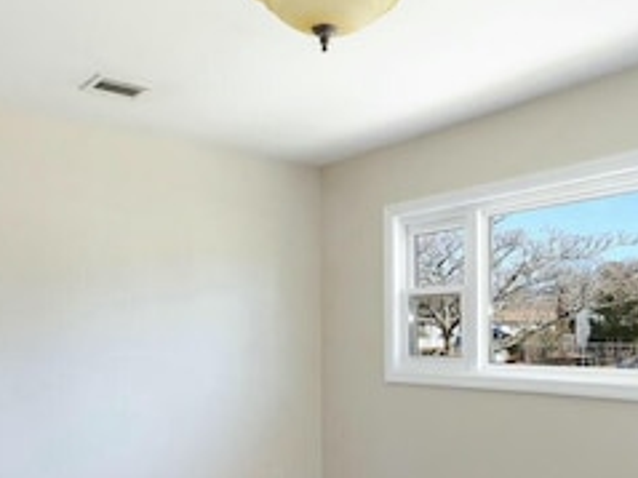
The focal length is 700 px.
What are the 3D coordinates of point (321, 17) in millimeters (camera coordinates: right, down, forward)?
(15, -569, 1940)

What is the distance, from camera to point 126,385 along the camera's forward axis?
387 cm

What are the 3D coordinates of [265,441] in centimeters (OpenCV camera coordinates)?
(-33, 129, 433)

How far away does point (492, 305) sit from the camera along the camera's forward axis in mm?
3713

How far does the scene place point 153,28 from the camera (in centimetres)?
274

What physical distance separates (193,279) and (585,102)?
234cm

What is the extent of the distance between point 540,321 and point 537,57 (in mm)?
1291

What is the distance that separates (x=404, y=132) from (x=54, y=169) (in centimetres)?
186

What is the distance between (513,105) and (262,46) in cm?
132

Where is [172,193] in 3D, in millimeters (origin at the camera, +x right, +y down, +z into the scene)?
(-827, -232, 4157)

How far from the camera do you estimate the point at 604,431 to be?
113 inches

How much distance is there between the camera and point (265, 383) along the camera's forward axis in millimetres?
4377

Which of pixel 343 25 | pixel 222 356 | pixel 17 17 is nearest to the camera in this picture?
pixel 343 25

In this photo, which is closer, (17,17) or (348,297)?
(17,17)

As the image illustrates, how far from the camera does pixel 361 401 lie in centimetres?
426

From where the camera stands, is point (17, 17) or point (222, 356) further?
point (222, 356)

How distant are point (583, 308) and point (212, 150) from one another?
2.33 meters

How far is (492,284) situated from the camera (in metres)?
3.73

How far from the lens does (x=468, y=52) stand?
2864mm

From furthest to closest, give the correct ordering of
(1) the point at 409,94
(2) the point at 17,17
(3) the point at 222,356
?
(3) the point at 222,356, (1) the point at 409,94, (2) the point at 17,17

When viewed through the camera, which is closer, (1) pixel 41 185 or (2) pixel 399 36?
(2) pixel 399 36

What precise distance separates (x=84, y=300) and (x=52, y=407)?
577mm

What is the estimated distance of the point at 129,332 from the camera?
3.92m
